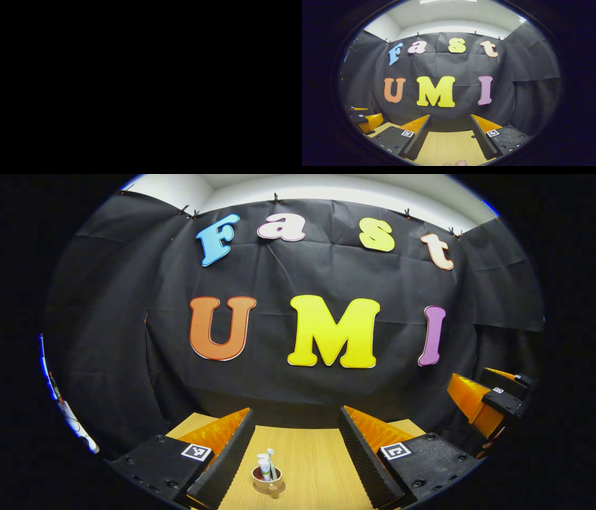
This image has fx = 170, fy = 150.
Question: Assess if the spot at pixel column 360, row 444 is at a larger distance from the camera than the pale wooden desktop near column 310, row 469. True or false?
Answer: false

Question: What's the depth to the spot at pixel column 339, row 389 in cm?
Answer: About 60.5 cm from the camera.

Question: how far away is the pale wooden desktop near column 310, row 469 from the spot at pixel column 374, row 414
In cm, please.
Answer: Close to 37.8 cm.

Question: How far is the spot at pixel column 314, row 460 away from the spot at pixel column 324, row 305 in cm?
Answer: Estimated: 65.0 cm.

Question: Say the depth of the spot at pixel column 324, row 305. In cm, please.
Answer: Roughly 62.0 cm.

